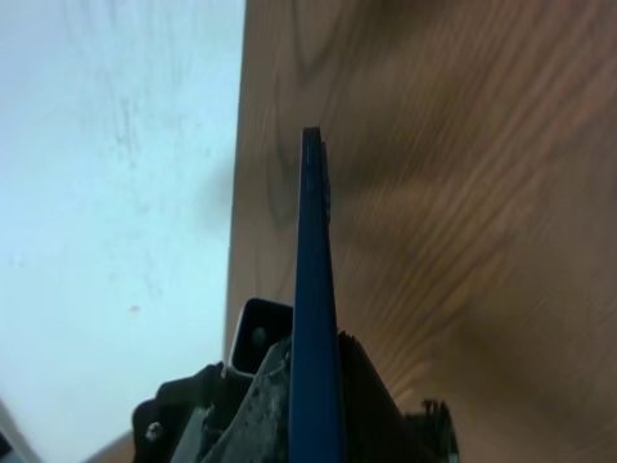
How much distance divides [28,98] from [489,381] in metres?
0.482

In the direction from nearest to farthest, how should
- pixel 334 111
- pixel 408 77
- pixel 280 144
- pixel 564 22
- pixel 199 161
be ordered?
pixel 564 22, pixel 408 77, pixel 334 111, pixel 280 144, pixel 199 161

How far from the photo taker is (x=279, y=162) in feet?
1.638

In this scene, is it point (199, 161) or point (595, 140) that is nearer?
point (595, 140)

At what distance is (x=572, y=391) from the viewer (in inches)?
13.20

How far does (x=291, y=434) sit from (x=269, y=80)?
1.447 ft

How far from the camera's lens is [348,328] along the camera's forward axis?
20.65 inches

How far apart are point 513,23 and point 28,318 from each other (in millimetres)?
559

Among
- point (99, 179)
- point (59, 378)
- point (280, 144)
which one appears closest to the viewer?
point (99, 179)

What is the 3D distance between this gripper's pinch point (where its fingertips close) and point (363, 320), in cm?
41.3

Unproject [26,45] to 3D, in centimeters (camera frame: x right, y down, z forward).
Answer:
(-22.3, -14.7, 32.5)

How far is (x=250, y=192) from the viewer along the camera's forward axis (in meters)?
0.569

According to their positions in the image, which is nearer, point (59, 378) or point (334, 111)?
point (334, 111)

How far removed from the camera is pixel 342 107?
398 mm

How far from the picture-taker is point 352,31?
1.175ft

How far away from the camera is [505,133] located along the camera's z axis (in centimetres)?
29.8

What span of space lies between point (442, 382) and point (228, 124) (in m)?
0.387

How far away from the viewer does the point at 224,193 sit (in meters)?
0.587

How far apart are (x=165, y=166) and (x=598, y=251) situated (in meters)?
0.429

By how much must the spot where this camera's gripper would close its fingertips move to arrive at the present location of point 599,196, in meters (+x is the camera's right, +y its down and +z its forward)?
(0.191, -0.058, 0.176)

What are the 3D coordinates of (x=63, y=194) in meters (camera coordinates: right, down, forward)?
(-0.249, -0.037, 0.420)

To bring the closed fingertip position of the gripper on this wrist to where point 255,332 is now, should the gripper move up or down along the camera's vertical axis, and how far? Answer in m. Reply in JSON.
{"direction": "down", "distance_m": 0.019}

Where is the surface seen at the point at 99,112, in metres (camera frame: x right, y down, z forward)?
(-0.200, -0.114, 0.396)

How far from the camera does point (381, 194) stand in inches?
15.91

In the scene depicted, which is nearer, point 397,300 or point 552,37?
point 552,37

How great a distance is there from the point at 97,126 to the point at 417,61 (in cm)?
30.3

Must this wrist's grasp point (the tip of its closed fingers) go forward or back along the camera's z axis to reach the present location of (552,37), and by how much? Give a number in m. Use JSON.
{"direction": "forward", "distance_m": 0.162}
